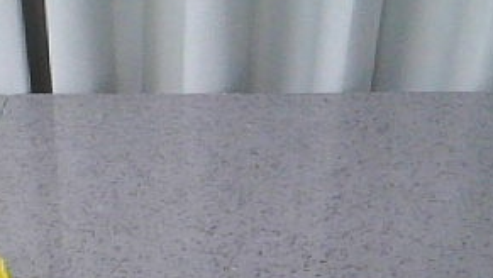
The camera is 11.6 inches above the table.
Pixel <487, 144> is 0.0 inches above the table.
